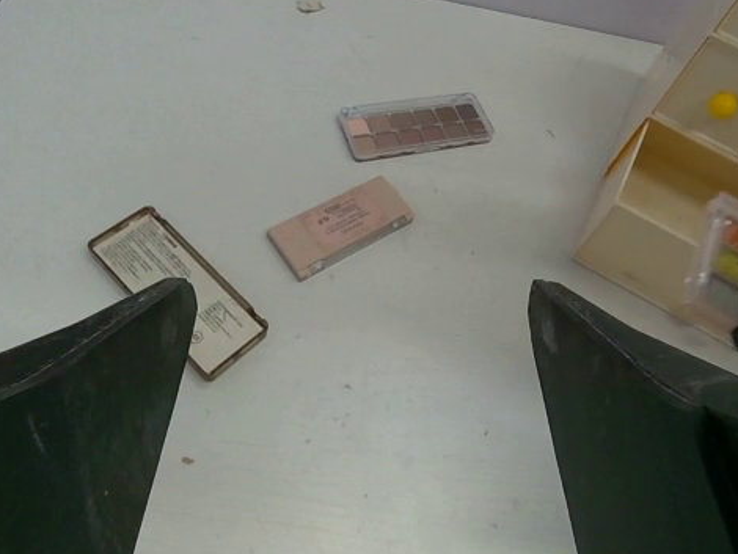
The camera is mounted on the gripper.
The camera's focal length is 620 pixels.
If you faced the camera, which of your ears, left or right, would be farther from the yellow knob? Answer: right
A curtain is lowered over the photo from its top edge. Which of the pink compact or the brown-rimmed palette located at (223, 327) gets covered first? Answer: the pink compact
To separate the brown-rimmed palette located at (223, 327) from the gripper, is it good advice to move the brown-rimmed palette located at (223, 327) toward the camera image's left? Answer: yes
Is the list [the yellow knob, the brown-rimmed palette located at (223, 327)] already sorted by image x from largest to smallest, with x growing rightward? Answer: yes
